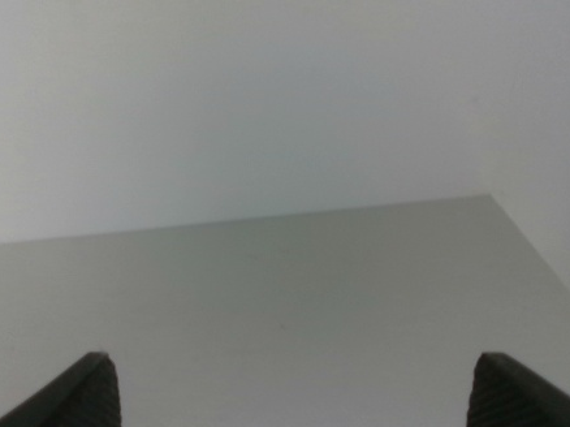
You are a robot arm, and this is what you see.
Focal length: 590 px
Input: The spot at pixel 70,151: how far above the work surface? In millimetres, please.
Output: 90 mm
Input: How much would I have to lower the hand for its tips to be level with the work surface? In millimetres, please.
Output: 197 mm
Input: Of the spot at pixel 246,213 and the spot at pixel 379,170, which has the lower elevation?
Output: the spot at pixel 246,213
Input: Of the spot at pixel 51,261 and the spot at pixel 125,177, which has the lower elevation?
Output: the spot at pixel 51,261
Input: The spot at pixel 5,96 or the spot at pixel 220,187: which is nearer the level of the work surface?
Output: the spot at pixel 220,187
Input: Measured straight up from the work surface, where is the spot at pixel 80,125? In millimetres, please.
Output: 117 mm
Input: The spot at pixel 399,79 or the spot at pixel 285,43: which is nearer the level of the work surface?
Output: the spot at pixel 399,79
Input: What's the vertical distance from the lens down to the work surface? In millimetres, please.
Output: 279 mm
